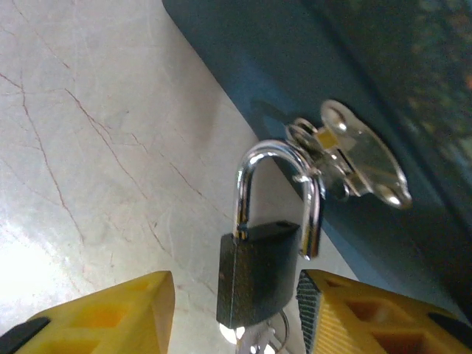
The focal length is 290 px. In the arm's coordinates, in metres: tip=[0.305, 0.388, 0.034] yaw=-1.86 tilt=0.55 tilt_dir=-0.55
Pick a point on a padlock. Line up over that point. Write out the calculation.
Padlock: pixel (259, 274)
Where the gripper would land: (237, 287)
Offset right in the picture ~ 0.006 m
Offset up in the picture ~ 0.006 m
Picture right, in the arm's axes = (cos(yaw), sin(yaw)) = (cos(-1.86), sin(-1.86)) = (-0.285, -0.958)
Picture up, in the arm's axes = (-sin(yaw), cos(yaw)) = (0.958, -0.285)
Move = offset right * picture right + offset up * picture up = 0.006 * (-0.285, -0.958) + 0.006 * (0.958, -0.285) = (0.004, -0.007) m
Target = tip + move = (0.305, 0.388) + (0.004, -0.007) = (0.309, 0.381) m
Distance to move = sqrt(0.004**2 + (-0.007)**2) = 0.008 m
Lined up before moving (within 0.02 m)? 0.008 < 0.02, so yes
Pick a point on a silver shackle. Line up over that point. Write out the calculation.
Silver shackle: pixel (276, 153)
Where the gripper would land: (237, 287)
Offset right in the picture ~ 0.007 m
Offset up in the picture ~ 0.041 m
Picture right, in the arm's axes = (cos(yaw), sin(yaw)) = (cos(-1.86), sin(-1.86)) = (-0.285, -0.958)
Picture up, in the arm's axes = (-sin(yaw), cos(yaw)) = (0.958, -0.285)
Move = offset right * picture right + offset up * picture up = 0.007 * (-0.285, -0.958) + 0.041 * (0.958, -0.285) = (0.037, -0.018) m
Target = tip + move = (0.305, 0.388) + (0.037, -0.018) = (0.342, 0.370) m
Distance to move = sqrt(0.037**2 + (-0.018)**2) = 0.041 m
Lined up before moving (within 0.02 m)? 0.041 >= 0.02, so no
